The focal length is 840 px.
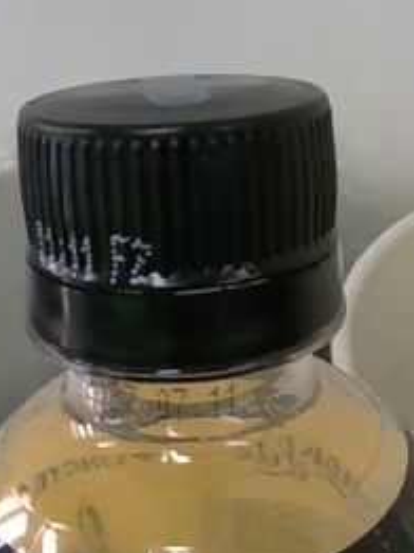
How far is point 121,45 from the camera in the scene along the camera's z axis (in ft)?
1.273

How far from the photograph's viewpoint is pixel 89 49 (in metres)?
0.395

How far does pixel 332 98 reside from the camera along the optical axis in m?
0.370

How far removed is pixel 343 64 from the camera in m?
0.359

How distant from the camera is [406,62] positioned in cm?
34.9

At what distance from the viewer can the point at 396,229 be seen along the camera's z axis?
0.332 m

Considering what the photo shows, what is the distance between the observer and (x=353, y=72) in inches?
14.15
